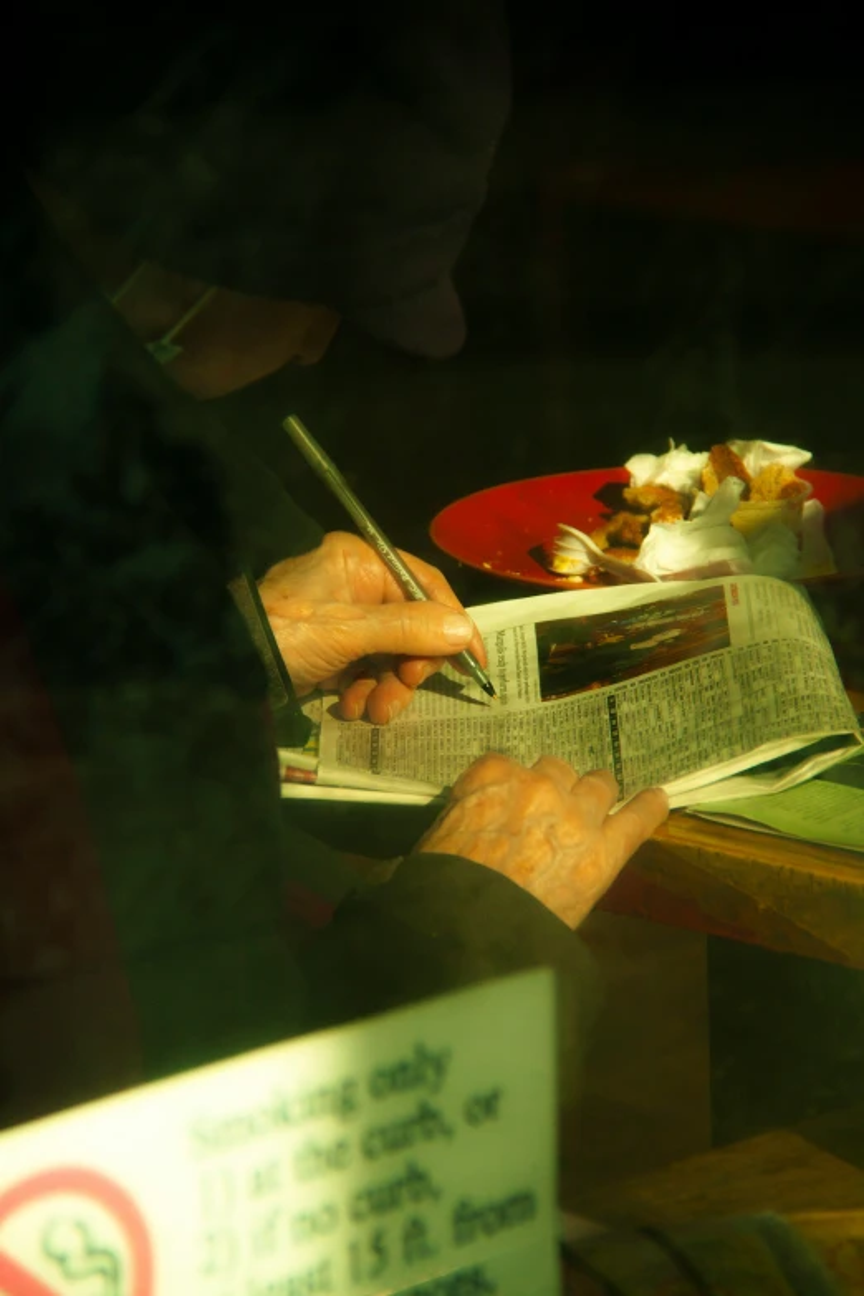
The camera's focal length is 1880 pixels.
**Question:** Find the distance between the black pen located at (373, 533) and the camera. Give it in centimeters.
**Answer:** approximately 74.4 cm

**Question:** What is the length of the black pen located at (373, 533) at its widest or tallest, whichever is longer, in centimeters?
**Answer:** approximately 13.5 cm

